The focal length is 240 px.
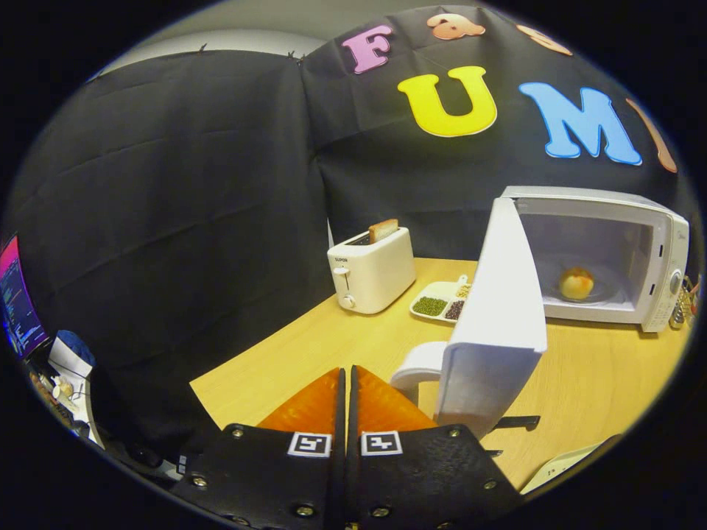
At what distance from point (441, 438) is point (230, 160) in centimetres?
85.8

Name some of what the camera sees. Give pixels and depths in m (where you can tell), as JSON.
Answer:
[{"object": "bench", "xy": [286, 353], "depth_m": 0.431}, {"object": "food", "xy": [576, 283]}]

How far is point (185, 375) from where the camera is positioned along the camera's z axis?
58.3 cm

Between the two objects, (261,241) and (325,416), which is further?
(261,241)

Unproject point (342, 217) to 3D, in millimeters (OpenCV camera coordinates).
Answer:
(-45, -218, 948)

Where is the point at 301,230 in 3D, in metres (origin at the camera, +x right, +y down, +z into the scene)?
(-0.192, -0.150, 0.871)

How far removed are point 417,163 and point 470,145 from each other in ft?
0.623

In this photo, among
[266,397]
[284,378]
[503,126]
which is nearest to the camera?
[266,397]

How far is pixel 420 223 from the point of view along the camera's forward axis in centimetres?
77.0

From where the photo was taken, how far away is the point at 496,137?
19.97 inches

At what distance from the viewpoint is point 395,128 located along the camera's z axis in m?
0.679

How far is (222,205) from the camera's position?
0.653 m

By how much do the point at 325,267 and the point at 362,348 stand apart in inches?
23.33

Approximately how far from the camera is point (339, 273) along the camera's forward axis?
1.541 ft

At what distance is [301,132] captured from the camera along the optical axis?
31.56 inches

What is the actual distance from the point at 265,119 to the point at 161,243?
60.8 cm

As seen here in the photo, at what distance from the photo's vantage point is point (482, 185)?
0.601 meters

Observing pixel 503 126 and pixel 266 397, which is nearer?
pixel 266 397
